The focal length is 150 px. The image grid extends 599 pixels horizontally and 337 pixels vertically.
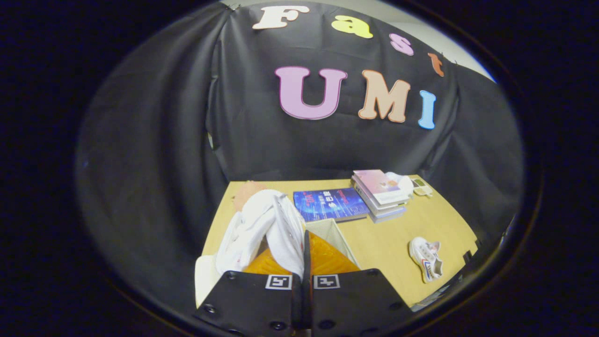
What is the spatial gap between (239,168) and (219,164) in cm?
11.6

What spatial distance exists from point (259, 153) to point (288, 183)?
9.30 inches

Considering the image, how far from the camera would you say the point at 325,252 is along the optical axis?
0.335 feet

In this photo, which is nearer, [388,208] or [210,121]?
[388,208]

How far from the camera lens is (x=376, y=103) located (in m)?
0.67

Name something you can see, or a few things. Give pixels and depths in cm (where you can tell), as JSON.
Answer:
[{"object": "wooden table", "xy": [383, 243], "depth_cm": 41.2}, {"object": "blue book", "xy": [330, 203], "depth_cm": 53.9}, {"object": "storage box", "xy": [335, 230], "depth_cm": 29.1}, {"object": "white shoe", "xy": [262, 227]}, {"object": "white panel", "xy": [204, 277]}]

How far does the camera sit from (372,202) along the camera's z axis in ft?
1.68

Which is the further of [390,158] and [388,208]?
[390,158]

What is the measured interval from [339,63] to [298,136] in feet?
1.61

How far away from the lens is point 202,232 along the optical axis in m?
0.65

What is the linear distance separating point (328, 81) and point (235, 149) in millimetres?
599

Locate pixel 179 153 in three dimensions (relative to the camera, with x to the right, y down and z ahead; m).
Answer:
(-0.536, -0.105, 0.507)

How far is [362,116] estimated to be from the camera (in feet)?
2.30

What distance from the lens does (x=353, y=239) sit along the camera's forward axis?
0.44 meters

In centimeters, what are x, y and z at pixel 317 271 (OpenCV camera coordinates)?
(0.9, 6.9, 7.7)

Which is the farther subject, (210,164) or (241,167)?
(241,167)

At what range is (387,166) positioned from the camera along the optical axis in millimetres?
873

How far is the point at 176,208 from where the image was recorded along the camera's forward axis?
1.684ft
